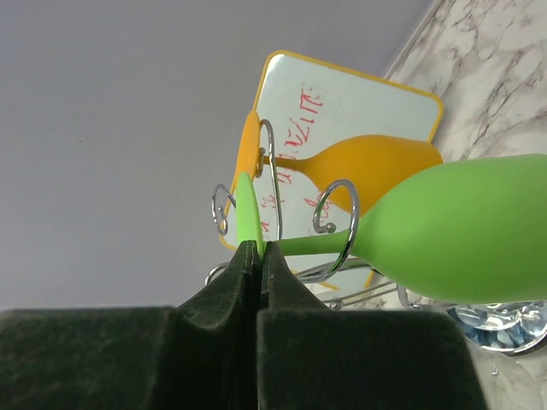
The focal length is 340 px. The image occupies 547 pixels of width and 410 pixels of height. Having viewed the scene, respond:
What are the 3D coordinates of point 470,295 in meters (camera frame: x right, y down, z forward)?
(0.084, 0.038, 0.143)

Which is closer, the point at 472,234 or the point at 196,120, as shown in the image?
the point at 472,234

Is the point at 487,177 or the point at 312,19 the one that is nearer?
the point at 487,177

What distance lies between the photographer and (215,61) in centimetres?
55.8

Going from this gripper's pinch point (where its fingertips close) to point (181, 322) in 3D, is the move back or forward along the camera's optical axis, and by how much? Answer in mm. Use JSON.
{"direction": "back", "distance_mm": 110}

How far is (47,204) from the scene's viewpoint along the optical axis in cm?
66.5

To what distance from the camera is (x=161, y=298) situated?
102.1cm

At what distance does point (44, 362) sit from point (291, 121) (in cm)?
53.5

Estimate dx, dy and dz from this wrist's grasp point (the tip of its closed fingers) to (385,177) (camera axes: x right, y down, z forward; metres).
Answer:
(0.097, -0.044, 0.128)

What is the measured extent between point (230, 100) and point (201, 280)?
58.9 centimetres

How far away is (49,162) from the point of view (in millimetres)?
600

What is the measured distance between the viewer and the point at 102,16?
18.60 inches

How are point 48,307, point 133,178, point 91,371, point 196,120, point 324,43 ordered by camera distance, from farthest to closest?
point 48,307 → point 133,178 → point 196,120 → point 324,43 → point 91,371

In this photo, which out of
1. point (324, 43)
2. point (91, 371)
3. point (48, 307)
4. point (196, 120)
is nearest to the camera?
point (91, 371)

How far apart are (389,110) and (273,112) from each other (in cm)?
18.1

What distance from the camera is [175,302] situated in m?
1.060

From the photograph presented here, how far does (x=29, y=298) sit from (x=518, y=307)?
1048 mm

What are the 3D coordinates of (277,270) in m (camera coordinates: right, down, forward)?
(0.000, 0.020, 0.107)

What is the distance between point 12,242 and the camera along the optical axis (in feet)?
2.339

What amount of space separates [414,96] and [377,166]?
27.7 centimetres

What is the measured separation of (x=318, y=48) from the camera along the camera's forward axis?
23.08 inches

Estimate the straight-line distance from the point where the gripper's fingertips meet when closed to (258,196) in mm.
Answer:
437

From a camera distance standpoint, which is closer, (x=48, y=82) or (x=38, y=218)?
(x=48, y=82)

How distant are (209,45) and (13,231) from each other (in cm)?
56.4

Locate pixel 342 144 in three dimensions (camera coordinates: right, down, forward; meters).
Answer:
(0.057, -0.054, 0.289)

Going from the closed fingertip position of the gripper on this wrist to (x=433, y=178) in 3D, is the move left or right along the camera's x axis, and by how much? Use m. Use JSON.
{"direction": "right", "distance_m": 0.077}

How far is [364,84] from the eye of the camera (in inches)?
19.79
